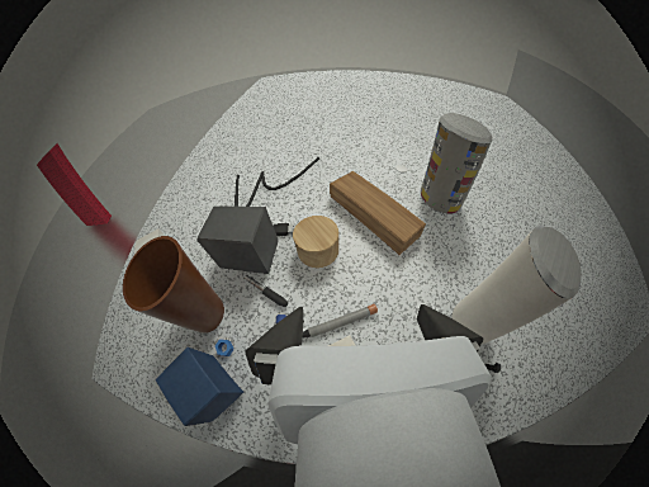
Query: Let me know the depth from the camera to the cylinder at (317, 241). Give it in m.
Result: I'd say 0.227 m.
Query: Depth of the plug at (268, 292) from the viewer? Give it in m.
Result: Close to 0.224 m.
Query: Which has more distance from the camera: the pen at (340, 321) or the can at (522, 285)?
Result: Looks like the pen.
